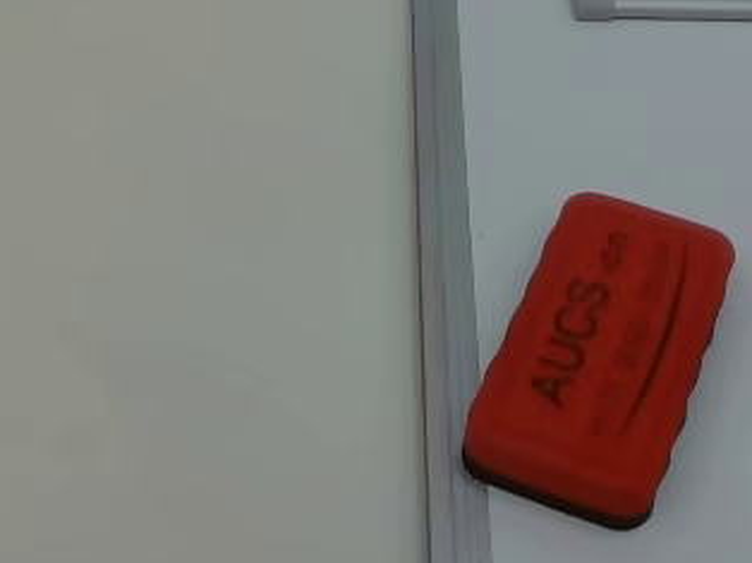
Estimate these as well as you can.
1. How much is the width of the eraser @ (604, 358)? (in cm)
About 5.6 centimeters, judging by the image.
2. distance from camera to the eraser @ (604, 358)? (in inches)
Looks like 17.2 inches.
